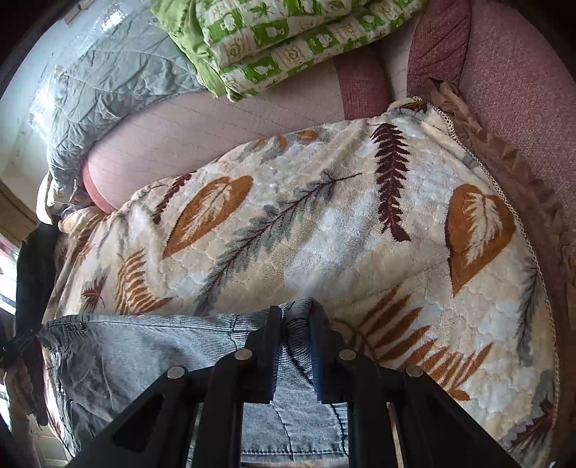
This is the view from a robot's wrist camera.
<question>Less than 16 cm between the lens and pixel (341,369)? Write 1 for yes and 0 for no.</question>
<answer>1</answer>
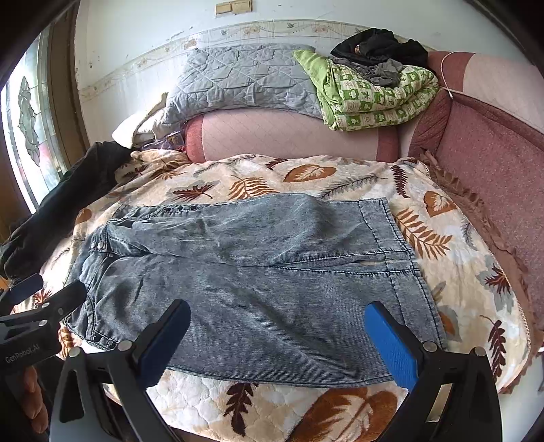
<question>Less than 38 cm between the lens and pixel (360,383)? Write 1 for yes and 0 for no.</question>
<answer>1</answer>
